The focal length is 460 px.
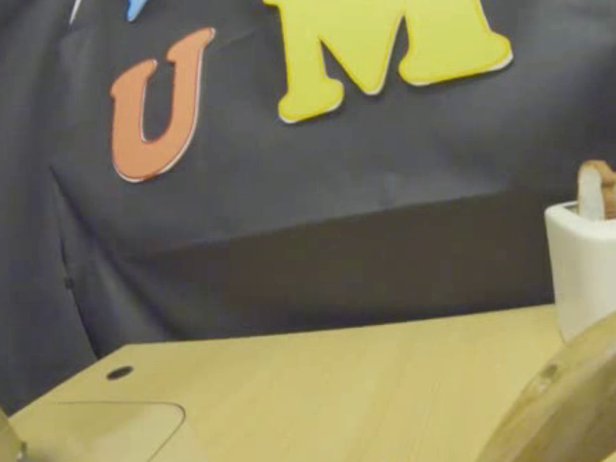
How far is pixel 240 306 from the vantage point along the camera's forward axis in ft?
2.636

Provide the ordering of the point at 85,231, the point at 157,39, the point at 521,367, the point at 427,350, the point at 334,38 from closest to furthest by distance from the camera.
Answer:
the point at 521,367 < the point at 427,350 < the point at 334,38 < the point at 157,39 < the point at 85,231

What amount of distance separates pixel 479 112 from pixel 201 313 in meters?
0.632

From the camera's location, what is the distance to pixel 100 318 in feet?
3.529

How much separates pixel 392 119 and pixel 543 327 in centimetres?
36.4

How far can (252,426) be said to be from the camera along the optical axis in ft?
1.379

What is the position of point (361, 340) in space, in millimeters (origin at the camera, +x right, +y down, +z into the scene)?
(70, 166, 597)

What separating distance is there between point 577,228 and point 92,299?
110.3 centimetres

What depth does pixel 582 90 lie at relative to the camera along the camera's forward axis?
453mm

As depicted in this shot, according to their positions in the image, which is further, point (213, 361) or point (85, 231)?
point (85, 231)

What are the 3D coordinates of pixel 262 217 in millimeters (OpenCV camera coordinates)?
(-74, -26, 731)

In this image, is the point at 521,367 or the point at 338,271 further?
the point at 338,271

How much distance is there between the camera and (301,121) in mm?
678

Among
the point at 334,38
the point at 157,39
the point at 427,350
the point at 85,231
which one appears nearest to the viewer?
the point at 427,350

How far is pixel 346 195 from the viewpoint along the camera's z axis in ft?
2.119

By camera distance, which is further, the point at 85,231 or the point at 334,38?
the point at 85,231

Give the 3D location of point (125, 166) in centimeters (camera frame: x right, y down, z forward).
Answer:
(-41.2, -17.1, 94.0)

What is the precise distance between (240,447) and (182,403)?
17.3cm

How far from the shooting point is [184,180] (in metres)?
0.827

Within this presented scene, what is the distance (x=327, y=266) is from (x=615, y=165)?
0.433 metres

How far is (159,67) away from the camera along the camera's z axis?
2.867 feet

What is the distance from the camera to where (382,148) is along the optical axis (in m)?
0.609

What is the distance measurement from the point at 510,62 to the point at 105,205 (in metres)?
0.866
